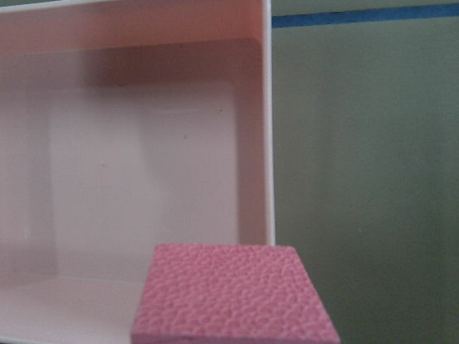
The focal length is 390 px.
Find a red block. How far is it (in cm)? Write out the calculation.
Pixel: (234, 295)
Opposite edges: (141, 293), (317, 293)
Apparent size = 317 - 141 = 176 px
Physical size ≈ 5.1 cm
Distance from the camera = focal length × physical size / apparent size = 390 × 5.1 / 176 = 11.3 cm
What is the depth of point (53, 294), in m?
0.356
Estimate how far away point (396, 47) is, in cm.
30.9
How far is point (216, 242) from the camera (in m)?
0.345
